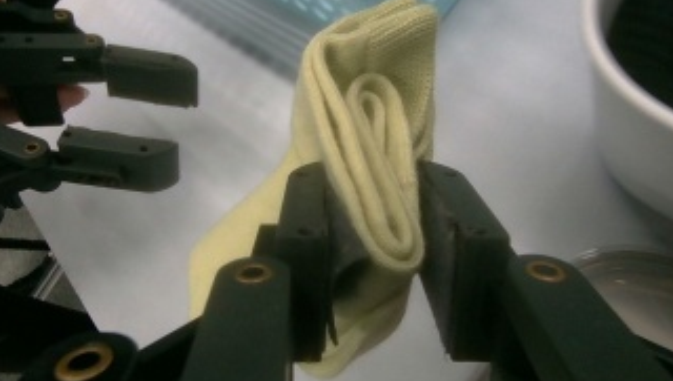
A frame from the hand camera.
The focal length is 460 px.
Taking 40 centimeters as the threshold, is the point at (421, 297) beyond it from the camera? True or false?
false
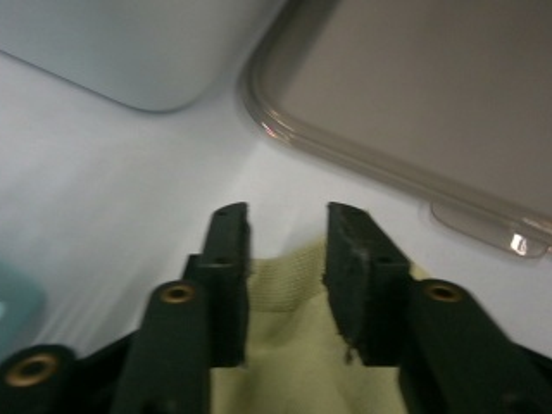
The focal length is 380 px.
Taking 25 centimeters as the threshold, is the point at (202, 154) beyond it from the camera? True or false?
false
